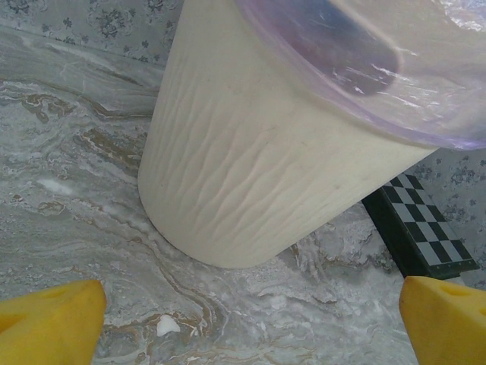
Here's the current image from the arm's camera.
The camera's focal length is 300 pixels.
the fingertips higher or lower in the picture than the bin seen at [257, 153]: lower
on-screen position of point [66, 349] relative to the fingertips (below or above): below
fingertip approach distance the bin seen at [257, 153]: 12 centimetres
